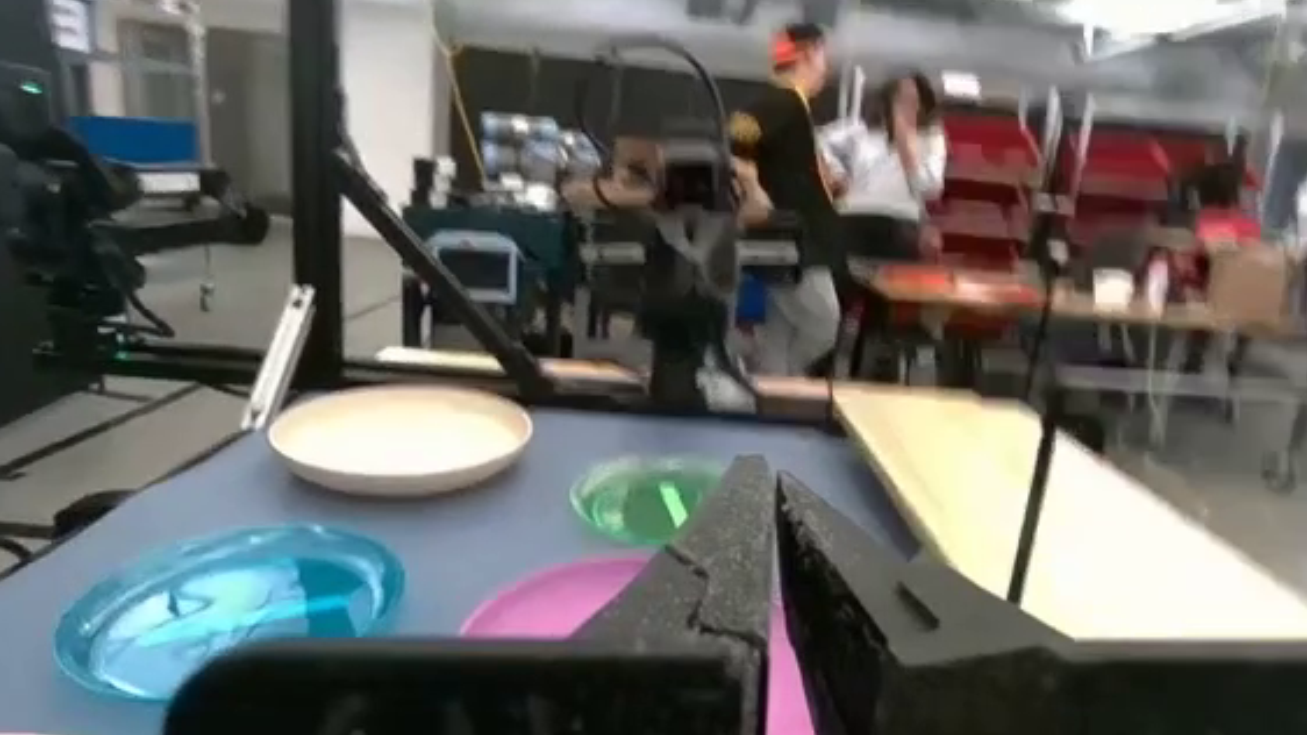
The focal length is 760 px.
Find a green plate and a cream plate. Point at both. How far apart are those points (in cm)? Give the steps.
Green plate: at (633, 498), depth ≈ 57.3 cm
Cream plate: at (401, 440), depth ≈ 62.9 cm
Gap in the image plane ≈ 20.2 cm
Depth gap = 62.9 - 57.3 = 5.6 cm
Distance = √(gap in the image plane² + depth gap²) = √(20.2² + 5.6²) = 21.0 cm
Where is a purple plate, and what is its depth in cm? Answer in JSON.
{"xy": [547, 605], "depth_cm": 40.6}
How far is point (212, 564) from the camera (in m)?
0.427
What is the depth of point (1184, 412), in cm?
372.4
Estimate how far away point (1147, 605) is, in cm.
40.7
